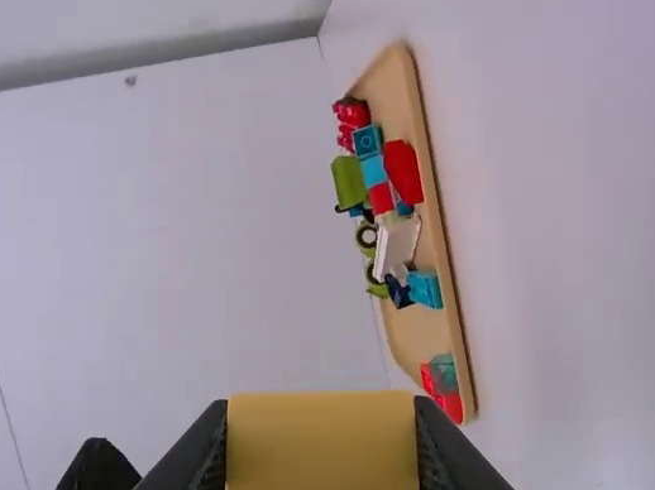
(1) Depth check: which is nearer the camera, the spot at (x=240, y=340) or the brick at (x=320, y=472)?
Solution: the brick at (x=320, y=472)
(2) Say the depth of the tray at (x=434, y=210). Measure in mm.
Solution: 450mm
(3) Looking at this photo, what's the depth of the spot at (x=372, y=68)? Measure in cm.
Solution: 52.8cm
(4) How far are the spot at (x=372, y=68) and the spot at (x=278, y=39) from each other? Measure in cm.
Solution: 36.0cm
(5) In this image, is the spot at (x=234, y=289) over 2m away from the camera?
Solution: no
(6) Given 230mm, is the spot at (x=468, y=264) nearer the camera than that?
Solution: no
